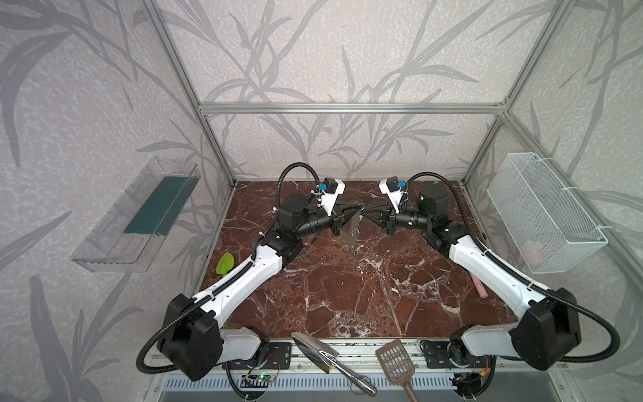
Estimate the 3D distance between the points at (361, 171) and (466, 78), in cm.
57.3
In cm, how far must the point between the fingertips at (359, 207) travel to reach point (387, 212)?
8.2
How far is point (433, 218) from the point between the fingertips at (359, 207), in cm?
19.8
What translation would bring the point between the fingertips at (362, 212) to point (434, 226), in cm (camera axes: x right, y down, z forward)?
16.9, 2.9, -10.5
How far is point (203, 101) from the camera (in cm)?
95.4
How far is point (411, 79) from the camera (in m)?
0.906
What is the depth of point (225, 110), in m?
0.958
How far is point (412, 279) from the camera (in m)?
0.920
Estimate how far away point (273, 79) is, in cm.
90.0
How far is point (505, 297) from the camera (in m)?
0.472
